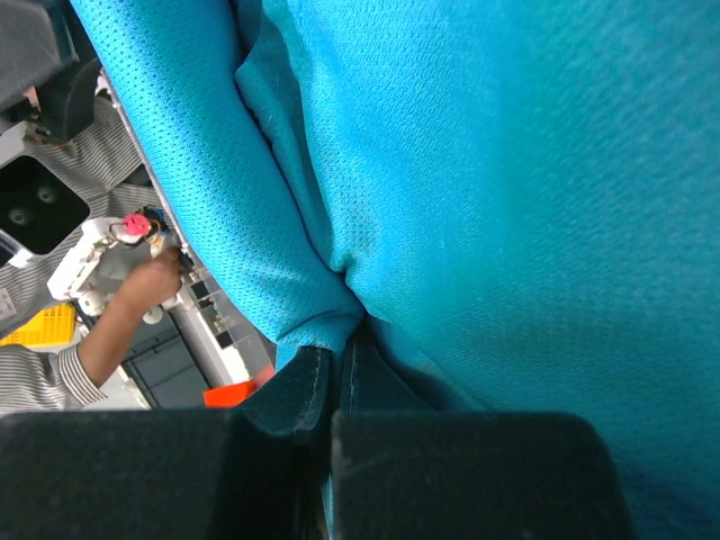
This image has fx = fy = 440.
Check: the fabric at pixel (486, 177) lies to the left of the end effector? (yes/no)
no
